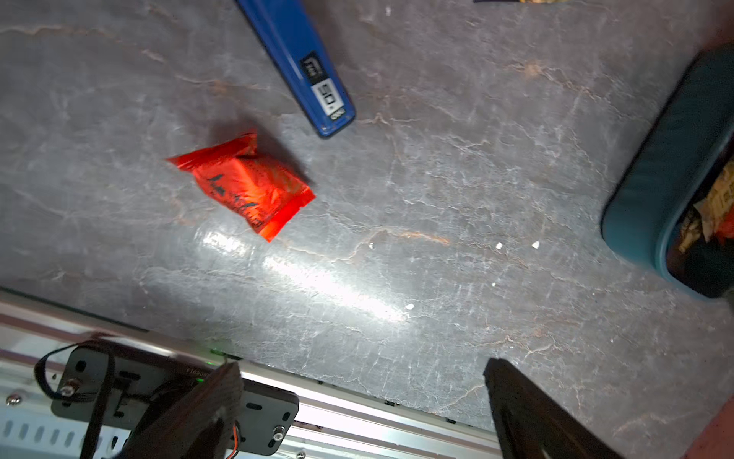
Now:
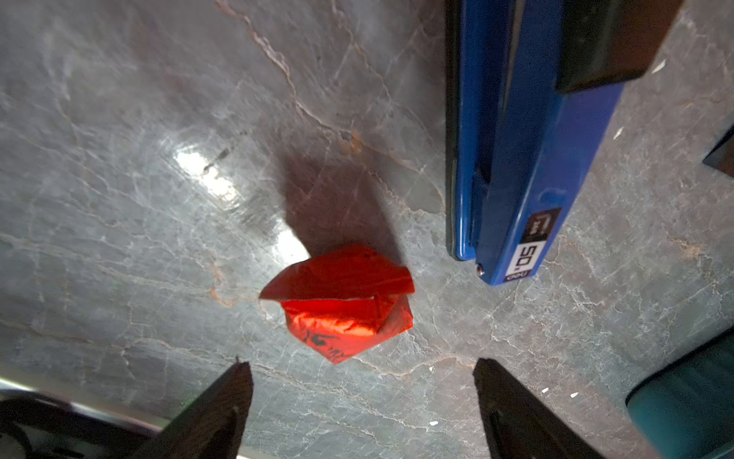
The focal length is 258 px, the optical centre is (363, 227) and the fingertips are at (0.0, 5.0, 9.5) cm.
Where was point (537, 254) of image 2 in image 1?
[336, 92]
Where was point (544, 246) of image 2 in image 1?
[334, 83]
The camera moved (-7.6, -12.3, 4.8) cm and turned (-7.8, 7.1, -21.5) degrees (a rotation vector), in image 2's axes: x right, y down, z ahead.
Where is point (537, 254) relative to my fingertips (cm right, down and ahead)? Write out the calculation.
Same point in image 1: (336, 92)
Lens distortion: small
With the camera's turn undone = (336, 92) rotated by (7.8, -7.1, 21.5) degrees = (364, 36)
Disparity in y = 36 - 254 = -218 px
Pixels from centre = 36 - 227 = -191 px
Depth = (focal length * move down - pixels from centre * move ahead) / disparity = (258 * (-12.3) - (-191) * 4.8) / (-218) = (-3173.4 - (-916.8)) / (-218) = -2256.6 / (-218) = 10.4 cm
Right of the camera = (x - centre x) * depth / focal length = (537 - 363) * 10.4 / 258 = 7.0 cm
Down from the camera = (y - centre y) * depth / focal length = (254 - 227) * 10.4 / 258 = 1.1 cm
From the fingertips = (right, down, depth) - fingertips = (7.0, 1.1, 10.4) - (0.0, 5.0, 9.5) = (7.0, -3.9, 0.9) cm
Between the fingers? no
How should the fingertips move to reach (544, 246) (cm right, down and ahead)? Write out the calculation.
Same point in image 1: (334, 83)
Lens distortion: small
With the camera's turn undone = (334, 83) rotated by (7.8, -7.1, 21.5) degrees = (366, 25)
Disparity in y = 25 - 246 = -221 px
Pixels from centre = 25 - 227 = -202 px
Depth = (focal length * move down - pixels from centre * move ahead) / disparity = (258 * (-12.3) - (-202) * 4.8) / (-221) = (-3173.4 - (-969.6)) / (-221) = -2203.8 / (-221) = 10.0 cm
Right of the camera = (x - centre x) * depth / focal length = (544 - 363) * 10.0 / 258 = 7.0 cm
Down from the camera = (y - centre y) * depth / focal length = (246 - 227) * 10.0 / 258 = 0.7 cm
From the fingertips = (right, down, depth) - fingertips = (7.0, 0.7, 10.0) - (0.0, 5.0, 9.5) = (7.0, -4.3, 0.5) cm
Between the fingers? no
